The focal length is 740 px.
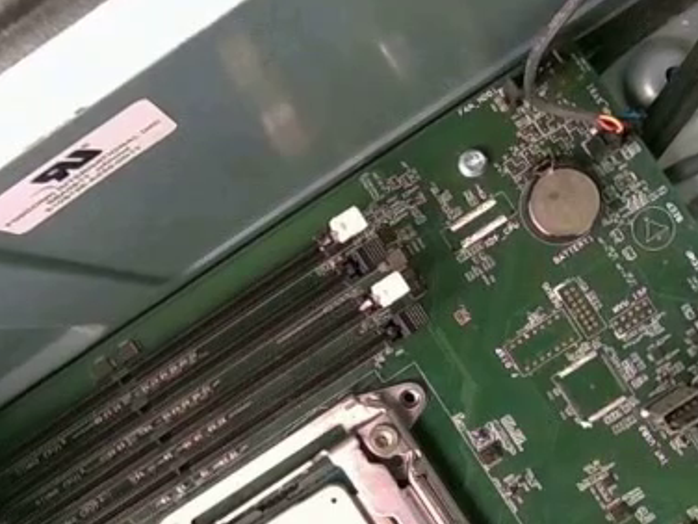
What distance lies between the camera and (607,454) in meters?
0.21

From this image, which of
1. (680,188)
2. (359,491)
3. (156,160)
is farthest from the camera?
(680,188)

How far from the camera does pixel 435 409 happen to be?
0.21 meters

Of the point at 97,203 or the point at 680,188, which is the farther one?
the point at 680,188

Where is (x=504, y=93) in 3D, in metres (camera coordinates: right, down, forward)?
(0.044, -0.048, 0.214)

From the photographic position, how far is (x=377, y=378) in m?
0.21

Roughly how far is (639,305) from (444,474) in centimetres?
7.4

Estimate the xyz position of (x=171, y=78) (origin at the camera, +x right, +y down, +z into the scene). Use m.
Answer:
(-0.023, -0.024, 0.099)

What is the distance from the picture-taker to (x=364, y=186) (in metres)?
0.21

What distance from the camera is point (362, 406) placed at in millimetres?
207

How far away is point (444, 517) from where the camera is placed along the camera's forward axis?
200mm

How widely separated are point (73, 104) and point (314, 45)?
0.06 m

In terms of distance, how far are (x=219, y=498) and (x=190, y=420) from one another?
0.02 metres

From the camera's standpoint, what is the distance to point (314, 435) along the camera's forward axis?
209 millimetres

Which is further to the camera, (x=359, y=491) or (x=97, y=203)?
(x=359, y=491)

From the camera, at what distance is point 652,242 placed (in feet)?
0.69

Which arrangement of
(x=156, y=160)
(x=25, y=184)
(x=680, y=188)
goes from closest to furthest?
(x=25, y=184) < (x=156, y=160) < (x=680, y=188)

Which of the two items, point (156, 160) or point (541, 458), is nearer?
point (156, 160)

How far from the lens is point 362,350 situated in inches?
8.19

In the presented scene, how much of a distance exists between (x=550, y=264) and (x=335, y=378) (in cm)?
7.0

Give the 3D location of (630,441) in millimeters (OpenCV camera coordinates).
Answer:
(80, 51, 206)

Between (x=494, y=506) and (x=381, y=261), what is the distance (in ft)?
0.26

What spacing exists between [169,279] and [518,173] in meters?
0.10
